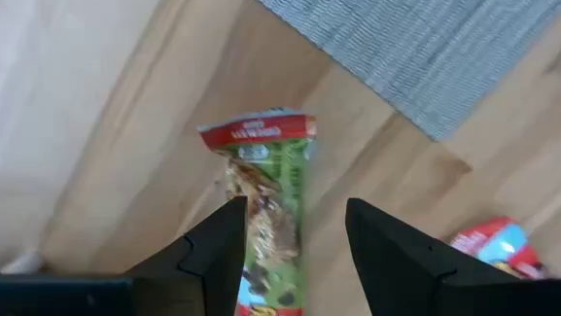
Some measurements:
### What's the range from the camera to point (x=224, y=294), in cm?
7.1 centimetres

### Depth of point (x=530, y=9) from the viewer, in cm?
11.5 centimetres

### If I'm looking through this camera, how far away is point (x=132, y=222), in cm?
14.3 centimetres

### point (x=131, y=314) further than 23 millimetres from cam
yes

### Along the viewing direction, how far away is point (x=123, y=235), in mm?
146 millimetres

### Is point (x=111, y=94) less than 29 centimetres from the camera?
yes

